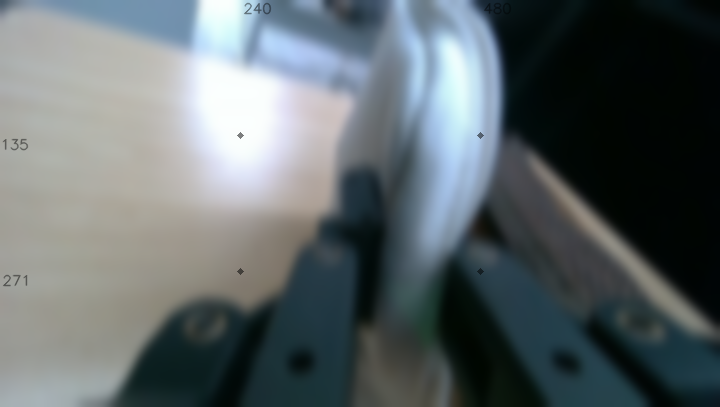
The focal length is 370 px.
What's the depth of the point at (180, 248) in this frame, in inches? 8.9 inches, roughly.
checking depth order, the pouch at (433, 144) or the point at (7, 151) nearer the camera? That's the pouch at (433, 144).
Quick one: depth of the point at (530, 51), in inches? The point at (530, 51) sits about 51.4 inches away.
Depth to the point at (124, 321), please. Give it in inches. 7.1 inches, roughly.
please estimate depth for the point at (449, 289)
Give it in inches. Around 3.3 inches.
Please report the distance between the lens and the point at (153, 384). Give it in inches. Around 1.9 inches.
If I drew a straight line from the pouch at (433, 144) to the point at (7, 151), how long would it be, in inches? About 10.6 inches.
